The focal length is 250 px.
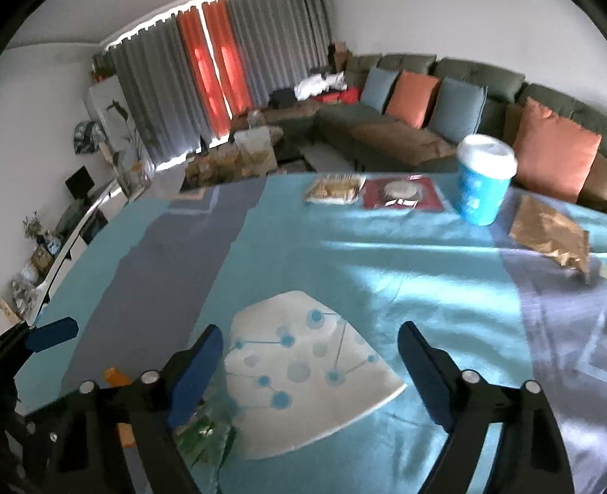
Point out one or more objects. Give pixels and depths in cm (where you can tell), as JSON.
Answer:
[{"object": "crumpled brown paper bag", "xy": [552, 232]}, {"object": "clear green-printed wrapper", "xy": [206, 430]}, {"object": "snack packet", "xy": [335, 188], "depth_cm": 26.0}, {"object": "white lid", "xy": [486, 155], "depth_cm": 15.6}, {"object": "red packet", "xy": [403, 192], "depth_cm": 24.6}]

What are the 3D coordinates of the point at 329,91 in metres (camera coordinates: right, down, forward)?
(0.271, -1.742, 2.362)

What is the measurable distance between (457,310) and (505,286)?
0.05 m

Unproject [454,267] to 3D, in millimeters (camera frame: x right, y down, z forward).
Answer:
(119, 15, 171)

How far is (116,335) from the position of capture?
0.576 ft

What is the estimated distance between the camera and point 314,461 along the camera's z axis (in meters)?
0.10

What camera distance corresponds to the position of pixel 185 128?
3050 mm

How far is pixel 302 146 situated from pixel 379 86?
918 mm

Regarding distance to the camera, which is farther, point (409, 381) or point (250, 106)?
point (250, 106)

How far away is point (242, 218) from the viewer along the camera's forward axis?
0.873 ft

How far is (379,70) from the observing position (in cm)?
165.7

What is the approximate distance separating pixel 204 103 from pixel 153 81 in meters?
0.91

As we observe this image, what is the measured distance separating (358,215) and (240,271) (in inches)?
4.81

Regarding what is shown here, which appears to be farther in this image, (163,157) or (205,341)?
(163,157)

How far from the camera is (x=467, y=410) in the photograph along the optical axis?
0.05m

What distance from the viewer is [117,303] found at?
206 millimetres

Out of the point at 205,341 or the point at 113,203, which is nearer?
the point at 205,341

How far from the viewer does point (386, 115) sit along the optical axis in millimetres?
1575
